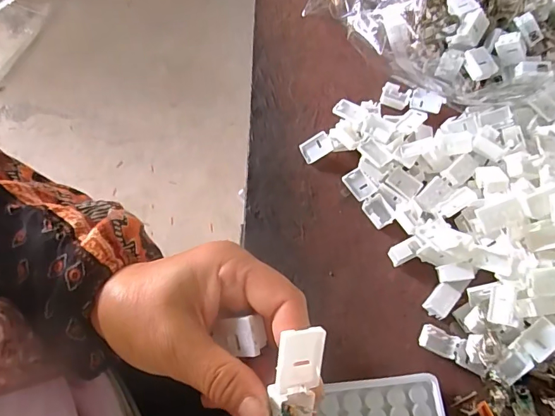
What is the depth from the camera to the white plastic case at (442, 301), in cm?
33.3
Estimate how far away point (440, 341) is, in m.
0.321
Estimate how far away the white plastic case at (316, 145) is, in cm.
37.9
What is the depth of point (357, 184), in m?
0.364
